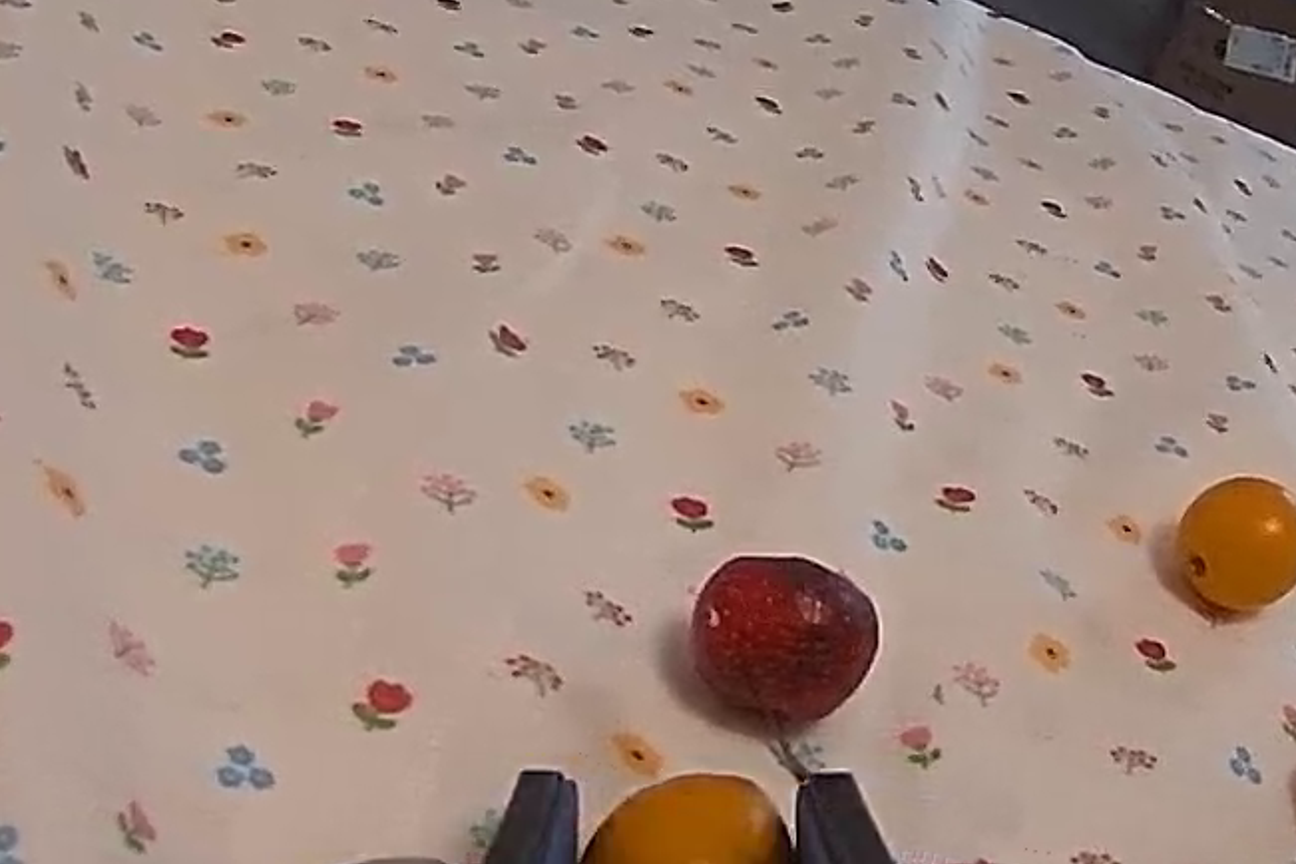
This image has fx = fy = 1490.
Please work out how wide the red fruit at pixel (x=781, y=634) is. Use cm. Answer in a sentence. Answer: A gripper closing on the red fruit at pixel (x=781, y=634) needs an opening of about 2.5 cm.
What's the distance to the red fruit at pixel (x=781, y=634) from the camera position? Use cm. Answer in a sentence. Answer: The image puts the red fruit at pixel (x=781, y=634) at a depth of 19.6 cm.
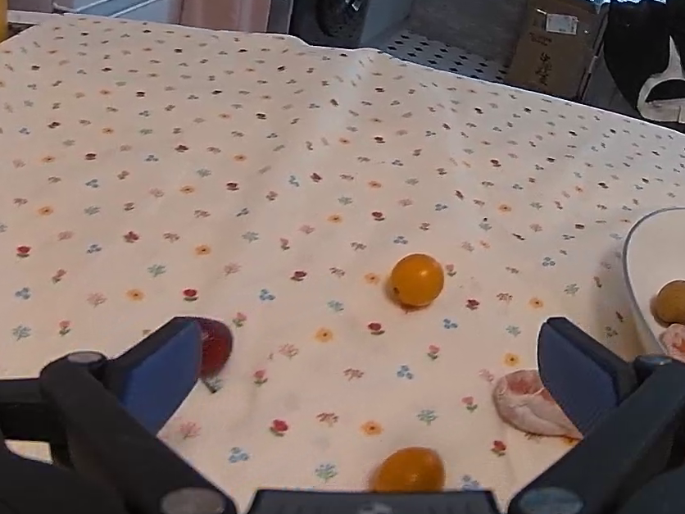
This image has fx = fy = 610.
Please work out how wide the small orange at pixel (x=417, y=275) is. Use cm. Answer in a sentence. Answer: A gripper closing on the small orange at pixel (x=417, y=275) needs an opening of about 2.5 cm.
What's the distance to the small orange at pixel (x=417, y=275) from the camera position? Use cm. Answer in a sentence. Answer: The image puts the small orange at pixel (x=417, y=275) at a depth of 28.6 cm.
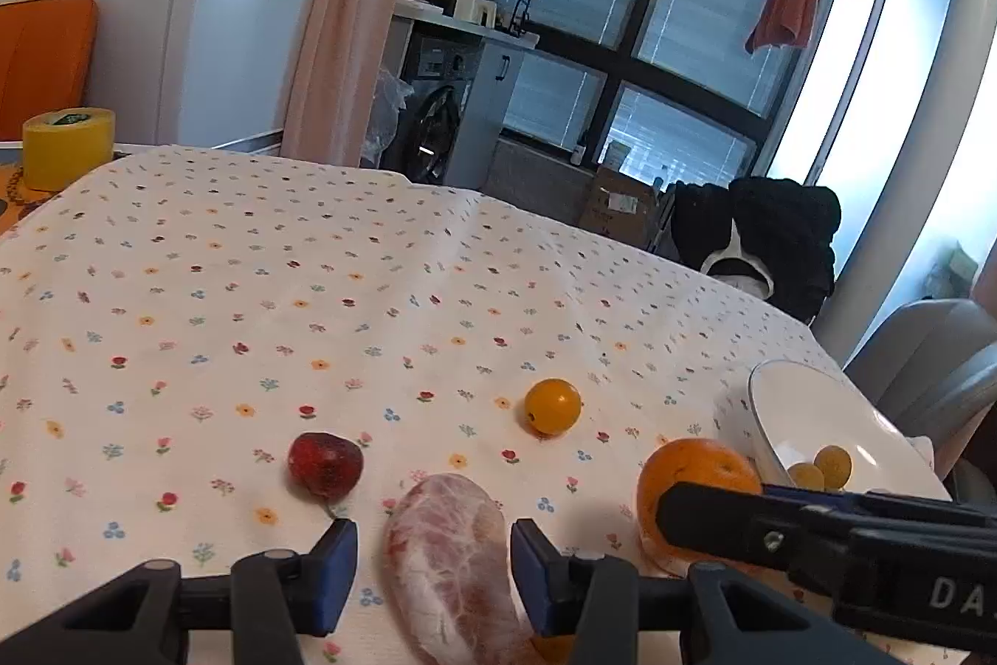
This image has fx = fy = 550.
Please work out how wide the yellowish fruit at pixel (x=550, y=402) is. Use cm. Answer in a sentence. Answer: A gripper closing on the yellowish fruit at pixel (x=550, y=402) needs an opening of about 2.6 cm.
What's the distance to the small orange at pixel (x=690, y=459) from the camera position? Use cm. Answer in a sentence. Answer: The image puts the small orange at pixel (x=690, y=459) at a depth of 15.7 cm.
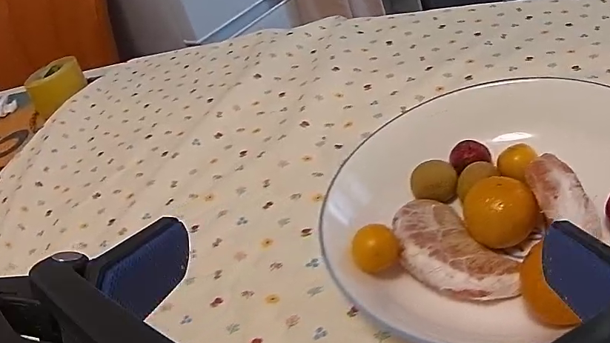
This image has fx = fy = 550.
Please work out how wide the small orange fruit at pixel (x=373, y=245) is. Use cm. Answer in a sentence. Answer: A gripper closing on the small orange fruit at pixel (x=373, y=245) needs an opening of about 2.4 cm.
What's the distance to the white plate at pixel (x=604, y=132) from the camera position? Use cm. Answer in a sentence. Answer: The image puts the white plate at pixel (x=604, y=132) at a depth of 31.4 cm.
